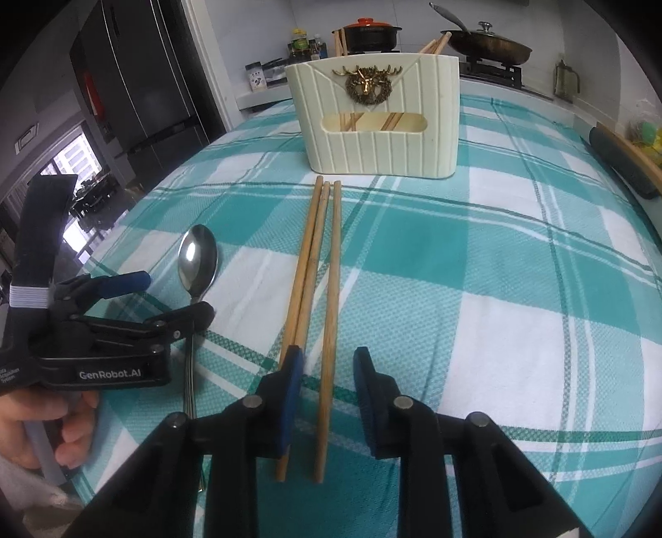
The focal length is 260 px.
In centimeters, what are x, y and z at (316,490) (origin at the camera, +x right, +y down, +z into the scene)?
(-0.4, 9.1, 8.7)

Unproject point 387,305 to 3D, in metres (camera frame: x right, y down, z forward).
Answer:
(0.035, 0.011, 0.142)

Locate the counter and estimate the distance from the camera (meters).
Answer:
(497, 290), 0.131 meters

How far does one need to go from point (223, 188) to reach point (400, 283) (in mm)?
249

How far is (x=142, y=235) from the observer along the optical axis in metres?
0.265

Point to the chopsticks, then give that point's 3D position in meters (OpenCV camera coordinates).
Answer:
[332, 292], at (0.004, 0.004, 0.150)

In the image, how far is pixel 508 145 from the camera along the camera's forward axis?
0.249 metres

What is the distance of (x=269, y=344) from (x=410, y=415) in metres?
0.090

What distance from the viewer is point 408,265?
0.156m

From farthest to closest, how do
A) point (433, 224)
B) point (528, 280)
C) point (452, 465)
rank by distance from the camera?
point (433, 224) → point (528, 280) → point (452, 465)

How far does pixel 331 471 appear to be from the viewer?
0.302ft

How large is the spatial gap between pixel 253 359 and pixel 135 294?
0.159 meters

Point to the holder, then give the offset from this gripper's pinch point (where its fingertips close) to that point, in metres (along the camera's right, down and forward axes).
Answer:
[372,120], offset (0.040, -0.182, 0.058)

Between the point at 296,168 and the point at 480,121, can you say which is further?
the point at 480,121

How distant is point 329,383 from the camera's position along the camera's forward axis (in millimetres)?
118

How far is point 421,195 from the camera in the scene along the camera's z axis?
0.657 ft

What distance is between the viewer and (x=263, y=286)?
0.547ft

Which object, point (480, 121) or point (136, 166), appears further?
point (136, 166)

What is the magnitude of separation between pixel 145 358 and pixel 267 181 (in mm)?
232

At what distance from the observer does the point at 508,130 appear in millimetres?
286
